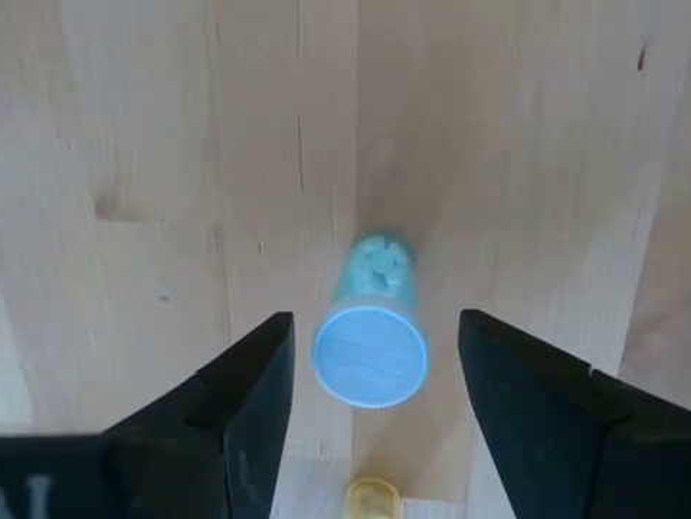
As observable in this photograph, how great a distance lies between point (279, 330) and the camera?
9.4 centimetres

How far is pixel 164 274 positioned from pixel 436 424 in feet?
0.384

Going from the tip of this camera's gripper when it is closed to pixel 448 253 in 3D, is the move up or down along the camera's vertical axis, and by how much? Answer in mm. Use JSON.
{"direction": "up", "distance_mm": 21}

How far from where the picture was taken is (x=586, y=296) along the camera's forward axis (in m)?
0.156

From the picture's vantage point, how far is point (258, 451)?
74 mm

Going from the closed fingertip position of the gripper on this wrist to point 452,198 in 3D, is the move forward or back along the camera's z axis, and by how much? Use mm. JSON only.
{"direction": "forward", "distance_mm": 41}

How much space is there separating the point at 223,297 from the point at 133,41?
90 mm

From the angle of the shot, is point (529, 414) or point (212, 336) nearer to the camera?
point (529, 414)

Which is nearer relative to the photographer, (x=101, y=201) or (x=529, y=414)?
(x=529, y=414)

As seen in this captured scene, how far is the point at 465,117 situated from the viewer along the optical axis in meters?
0.142

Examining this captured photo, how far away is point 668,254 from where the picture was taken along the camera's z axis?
148 millimetres

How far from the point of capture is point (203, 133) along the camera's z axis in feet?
0.500

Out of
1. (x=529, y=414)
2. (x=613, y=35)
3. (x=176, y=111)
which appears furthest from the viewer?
(x=176, y=111)

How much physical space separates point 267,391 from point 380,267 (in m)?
0.067

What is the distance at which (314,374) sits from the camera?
17.8cm

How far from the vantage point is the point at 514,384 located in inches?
3.35

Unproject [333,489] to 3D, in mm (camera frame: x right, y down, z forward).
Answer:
(-5, 96, 196)

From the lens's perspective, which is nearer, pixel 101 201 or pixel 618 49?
pixel 618 49

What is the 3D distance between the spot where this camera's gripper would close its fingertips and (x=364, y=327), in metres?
0.009

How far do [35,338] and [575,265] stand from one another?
20.8 centimetres

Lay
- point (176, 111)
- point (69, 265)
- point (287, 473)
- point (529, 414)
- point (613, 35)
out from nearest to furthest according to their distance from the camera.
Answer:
point (529, 414) < point (613, 35) < point (176, 111) < point (69, 265) < point (287, 473)

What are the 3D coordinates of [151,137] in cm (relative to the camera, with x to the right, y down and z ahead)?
(-6.5, -4.1, 15.5)

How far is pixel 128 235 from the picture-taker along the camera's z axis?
0.168m

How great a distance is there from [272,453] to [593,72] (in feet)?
0.433

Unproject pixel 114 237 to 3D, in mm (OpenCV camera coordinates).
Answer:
(-85, -8, 169)

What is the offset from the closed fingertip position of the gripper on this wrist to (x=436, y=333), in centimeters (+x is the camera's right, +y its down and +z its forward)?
(2.4, 0.8, 5.7)
